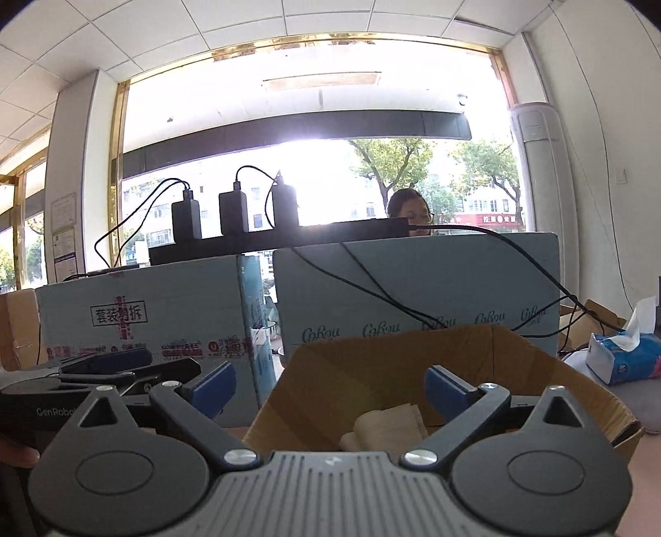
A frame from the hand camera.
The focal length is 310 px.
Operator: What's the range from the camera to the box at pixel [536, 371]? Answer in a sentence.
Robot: It's roughly 0.29 m from the lens.
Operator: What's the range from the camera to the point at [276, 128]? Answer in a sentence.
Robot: It's roughly 3.39 m from the lens.
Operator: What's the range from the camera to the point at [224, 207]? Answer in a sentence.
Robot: It's roughly 0.42 m from the lens.
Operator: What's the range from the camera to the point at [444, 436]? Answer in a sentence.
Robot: It's roughly 0.06 m from the lens.
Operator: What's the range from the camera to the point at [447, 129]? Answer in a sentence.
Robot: It's roughly 3.42 m from the lens.
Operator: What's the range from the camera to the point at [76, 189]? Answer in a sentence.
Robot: It's roughly 1.52 m from the lens.
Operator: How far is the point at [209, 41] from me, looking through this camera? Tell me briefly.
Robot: Roughly 1.70 m.
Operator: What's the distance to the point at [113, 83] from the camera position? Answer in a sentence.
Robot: That's 1.67 m.
